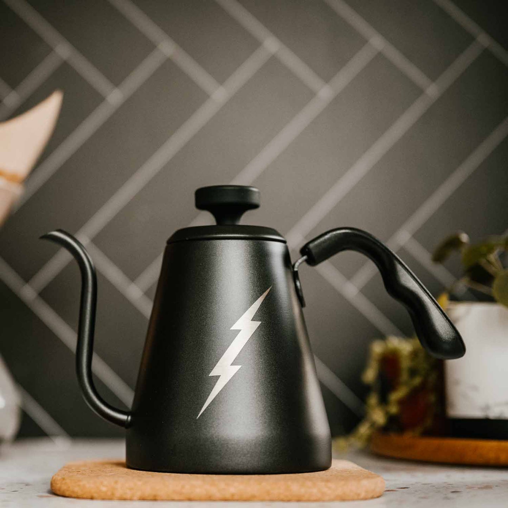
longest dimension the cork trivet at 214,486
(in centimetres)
20.2 cm.
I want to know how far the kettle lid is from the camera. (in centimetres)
64.9 cm.
